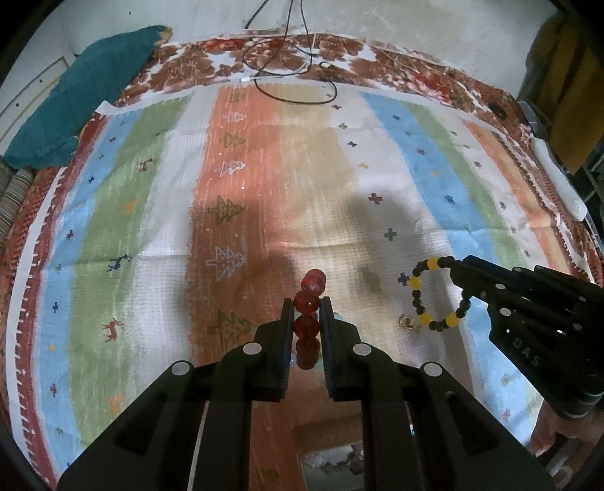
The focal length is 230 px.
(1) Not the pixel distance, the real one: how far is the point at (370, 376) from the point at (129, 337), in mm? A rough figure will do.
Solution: 231
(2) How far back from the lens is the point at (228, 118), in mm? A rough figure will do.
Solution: 334
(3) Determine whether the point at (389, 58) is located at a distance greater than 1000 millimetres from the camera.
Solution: no
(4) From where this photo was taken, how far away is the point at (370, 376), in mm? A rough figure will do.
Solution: 61
